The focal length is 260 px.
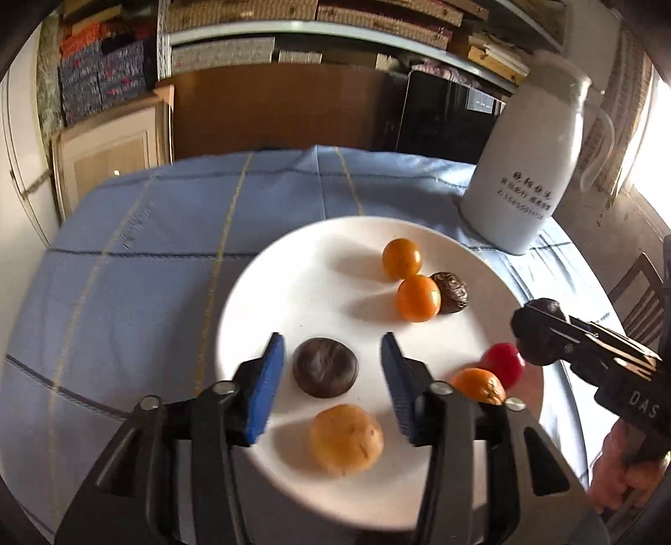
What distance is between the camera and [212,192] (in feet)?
1.006

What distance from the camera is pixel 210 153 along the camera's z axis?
83.2cm

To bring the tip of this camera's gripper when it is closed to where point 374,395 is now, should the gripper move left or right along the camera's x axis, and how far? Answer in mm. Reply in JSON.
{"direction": "right", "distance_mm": 30}

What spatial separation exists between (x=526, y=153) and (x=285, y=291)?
320 millimetres

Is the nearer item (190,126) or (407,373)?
(407,373)

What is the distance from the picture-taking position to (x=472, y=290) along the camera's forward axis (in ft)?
0.753

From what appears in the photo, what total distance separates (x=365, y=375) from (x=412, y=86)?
0.998 meters

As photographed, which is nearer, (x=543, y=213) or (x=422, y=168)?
(x=543, y=213)

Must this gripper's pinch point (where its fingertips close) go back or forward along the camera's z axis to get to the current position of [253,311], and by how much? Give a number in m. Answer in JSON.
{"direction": "forward", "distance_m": 0.043}

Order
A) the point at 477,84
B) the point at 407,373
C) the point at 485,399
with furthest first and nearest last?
the point at 477,84 > the point at 485,399 > the point at 407,373

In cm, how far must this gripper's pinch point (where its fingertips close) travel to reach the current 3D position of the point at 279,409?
6.1

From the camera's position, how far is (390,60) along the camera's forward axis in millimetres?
767

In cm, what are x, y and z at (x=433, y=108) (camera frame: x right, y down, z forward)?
(39.7, -65.5, 79.9)

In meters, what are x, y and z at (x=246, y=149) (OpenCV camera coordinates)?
(-0.325, -0.483, 0.864)

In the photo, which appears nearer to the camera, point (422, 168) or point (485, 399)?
point (485, 399)

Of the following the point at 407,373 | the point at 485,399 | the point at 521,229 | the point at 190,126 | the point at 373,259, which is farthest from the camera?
the point at 190,126

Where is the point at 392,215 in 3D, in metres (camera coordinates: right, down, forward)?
(0.078, -0.076, 0.315)

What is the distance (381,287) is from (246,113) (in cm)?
88.4

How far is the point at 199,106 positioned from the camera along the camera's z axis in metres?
0.696

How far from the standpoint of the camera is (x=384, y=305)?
21.5cm

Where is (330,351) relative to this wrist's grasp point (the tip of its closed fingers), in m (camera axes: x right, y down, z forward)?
(0.000, 0.013, 0.026)

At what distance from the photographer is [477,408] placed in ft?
0.223

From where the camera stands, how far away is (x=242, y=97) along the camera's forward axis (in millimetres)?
724

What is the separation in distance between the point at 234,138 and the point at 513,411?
103.4 centimetres

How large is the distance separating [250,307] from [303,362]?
0.054m

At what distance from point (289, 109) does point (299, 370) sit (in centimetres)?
94.1

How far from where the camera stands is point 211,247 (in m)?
0.243
